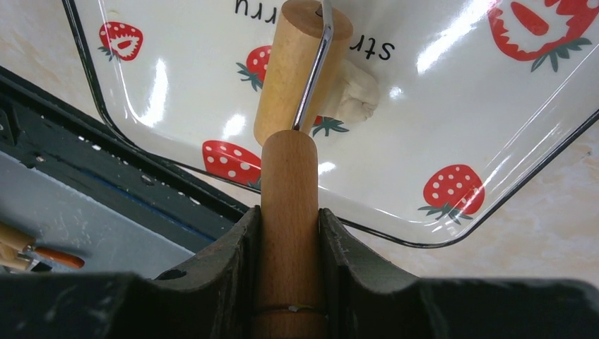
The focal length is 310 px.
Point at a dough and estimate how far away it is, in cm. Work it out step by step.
Position in the image: (350, 106)
Endpoints: (343, 121), (365, 71)
Span in the image = √((365 - 343)² + (121 - 71)²) = 55 px
True span ≈ 3.7 cm
Depth = focal length × true span / span in the image = 310 × 3.7 / 55 = 20.9 cm
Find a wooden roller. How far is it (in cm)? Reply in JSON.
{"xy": [298, 33], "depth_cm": 14.9}
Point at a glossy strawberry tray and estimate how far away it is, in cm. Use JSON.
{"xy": [487, 78], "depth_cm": 19.0}
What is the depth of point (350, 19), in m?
0.187
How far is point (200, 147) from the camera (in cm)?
29.9
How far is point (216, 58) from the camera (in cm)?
22.9
